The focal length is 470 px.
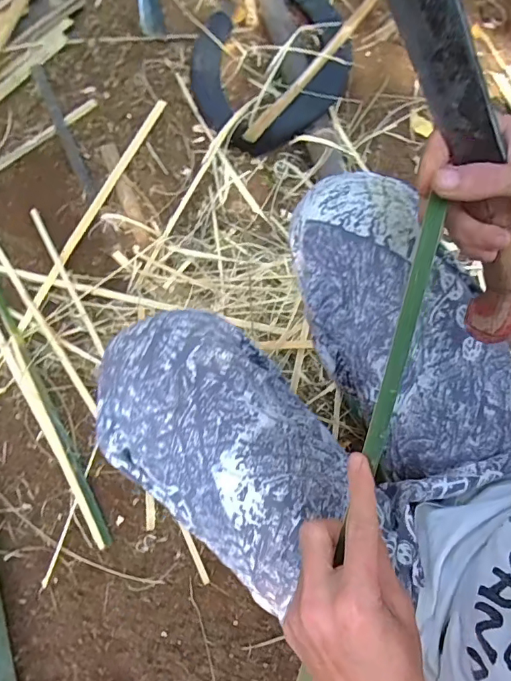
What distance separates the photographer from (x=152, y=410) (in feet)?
1.078

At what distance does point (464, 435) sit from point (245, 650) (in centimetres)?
47.0

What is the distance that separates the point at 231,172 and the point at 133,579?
78.9cm

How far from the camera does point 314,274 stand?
0.433 metres

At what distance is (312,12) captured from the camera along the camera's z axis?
123.7cm

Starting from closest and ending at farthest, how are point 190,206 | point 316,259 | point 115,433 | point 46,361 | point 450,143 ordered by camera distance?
1. point 450,143
2. point 115,433
3. point 316,259
4. point 46,361
5. point 190,206

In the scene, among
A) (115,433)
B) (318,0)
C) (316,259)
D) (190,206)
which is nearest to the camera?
(115,433)

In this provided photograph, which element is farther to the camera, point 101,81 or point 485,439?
point 101,81

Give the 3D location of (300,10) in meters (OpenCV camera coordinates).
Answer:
(0.118, -0.800, 1.236)

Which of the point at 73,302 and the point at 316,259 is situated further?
the point at 73,302

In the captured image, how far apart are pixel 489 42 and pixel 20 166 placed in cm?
112.2

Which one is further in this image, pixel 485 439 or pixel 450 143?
pixel 485 439

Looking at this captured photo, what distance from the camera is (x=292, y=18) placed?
1.225 m

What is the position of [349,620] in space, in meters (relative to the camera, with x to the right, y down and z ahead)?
(0.052, 0.154, 0.237)

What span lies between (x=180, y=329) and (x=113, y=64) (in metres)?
0.962

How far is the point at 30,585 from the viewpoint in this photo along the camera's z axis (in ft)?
2.264

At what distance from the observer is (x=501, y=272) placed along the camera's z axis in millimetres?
330

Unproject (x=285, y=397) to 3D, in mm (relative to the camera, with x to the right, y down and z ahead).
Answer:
(26, 51, 392)

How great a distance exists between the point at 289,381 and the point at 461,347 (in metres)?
0.427

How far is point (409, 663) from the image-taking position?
0.799ft

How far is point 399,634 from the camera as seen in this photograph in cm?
24.6

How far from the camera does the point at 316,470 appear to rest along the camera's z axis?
1.229 feet

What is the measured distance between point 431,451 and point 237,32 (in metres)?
1.139
